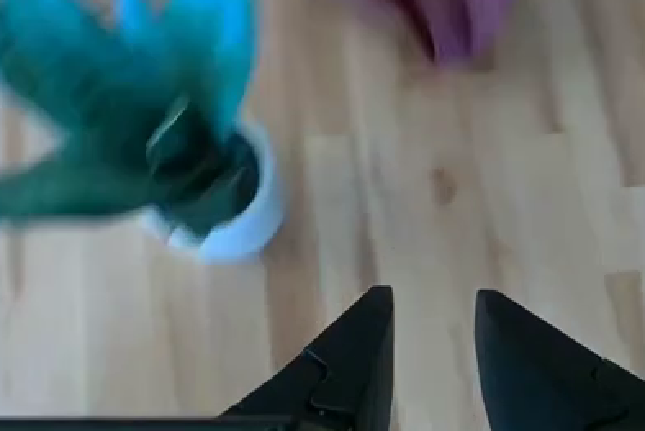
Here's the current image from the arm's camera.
Imagine someone sliding the small white pot @ <236, 241> over to the plant @ <135, 87>. Right or left, in the image?
Left.
If we drive the gripper forward 0.1 meters, do the fingertips stop short of the point where they'd be even with the small white pot @ <236, 241>? Yes or no?
Yes.
Which way, up or down in the image, would the small white pot @ <236, 241> have to slide to end up at the plant @ <135, 87>?
Up.
After the gripper moves 0.28 meters in its pointing direction, are the fingertips short of the point level with the plant @ <135, 87>? Yes or no?
No.
